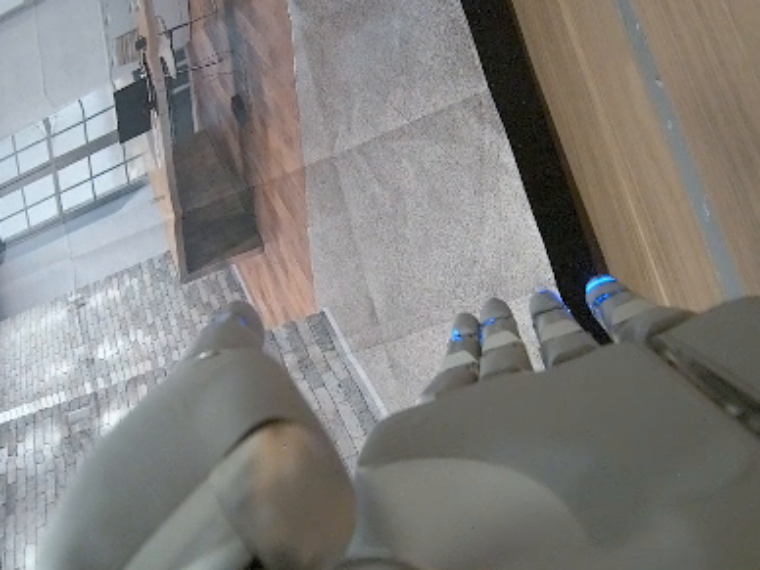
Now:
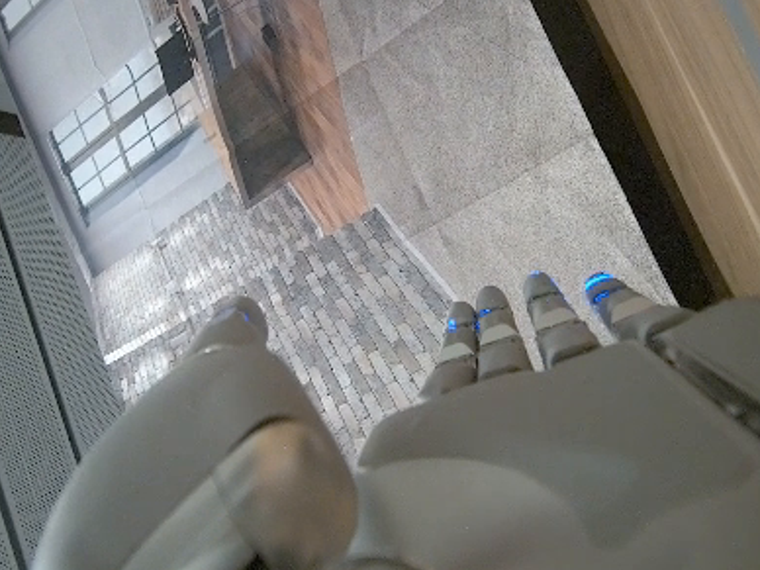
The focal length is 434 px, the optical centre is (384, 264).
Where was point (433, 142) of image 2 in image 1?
[393, 255]
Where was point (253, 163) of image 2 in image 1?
[199, 236]
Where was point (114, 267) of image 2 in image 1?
[21, 316]
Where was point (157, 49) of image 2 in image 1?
[116, 92]
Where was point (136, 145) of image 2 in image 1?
[73, 188]
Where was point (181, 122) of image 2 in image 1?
[128, 174]
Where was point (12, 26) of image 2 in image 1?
out of view
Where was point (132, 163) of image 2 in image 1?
[65, 206]
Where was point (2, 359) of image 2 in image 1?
out of view
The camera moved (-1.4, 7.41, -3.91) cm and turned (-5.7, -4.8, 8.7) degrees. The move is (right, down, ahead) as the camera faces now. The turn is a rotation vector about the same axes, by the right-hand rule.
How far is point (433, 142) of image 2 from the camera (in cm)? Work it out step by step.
Match in image 1: (393, 255)
Lens distortion: small, but non-square pixels can throw off triangulation
Depth ≈ 52.7 cm
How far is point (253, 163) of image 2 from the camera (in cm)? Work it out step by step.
Match in image 1: (199, 236)
Lens distortion: small, but non-square pixels can throw off triangulation
Depth ≈ 61.2 cm
